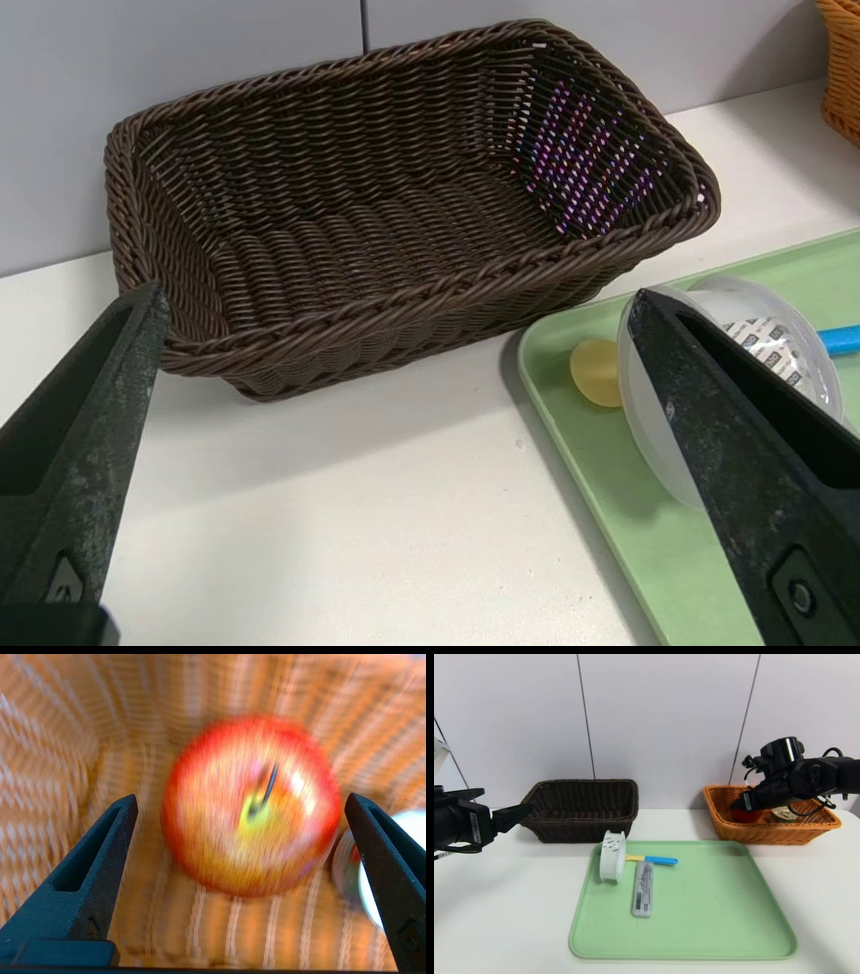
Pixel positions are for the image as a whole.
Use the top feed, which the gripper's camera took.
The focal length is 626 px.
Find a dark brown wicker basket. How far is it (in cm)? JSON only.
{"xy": [399, 212], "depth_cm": 44.0}
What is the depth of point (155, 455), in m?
0.35
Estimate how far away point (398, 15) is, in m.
0.38
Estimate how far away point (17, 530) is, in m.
0.07
